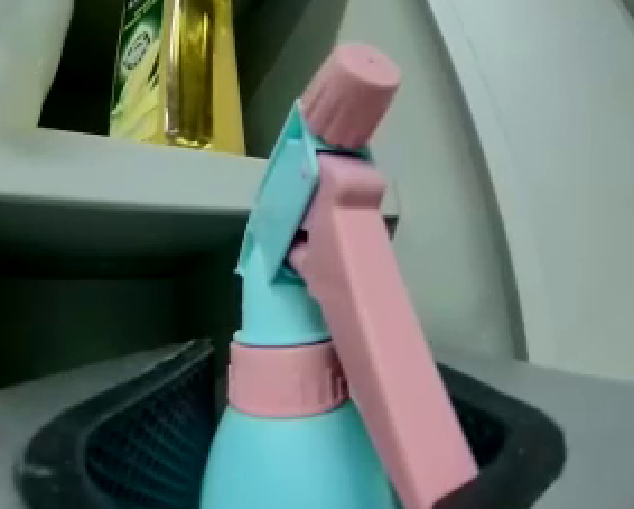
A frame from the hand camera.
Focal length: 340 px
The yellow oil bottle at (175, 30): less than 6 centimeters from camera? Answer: no
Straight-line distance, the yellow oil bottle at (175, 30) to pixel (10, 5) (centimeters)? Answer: ~6.6 centimeters
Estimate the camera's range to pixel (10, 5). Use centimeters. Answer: ~5.0 centimeters
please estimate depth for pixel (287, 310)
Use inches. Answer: ~3.2 inches
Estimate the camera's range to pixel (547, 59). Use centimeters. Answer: ~12.3 centimeters
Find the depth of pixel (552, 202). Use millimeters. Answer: ~127 millimeters
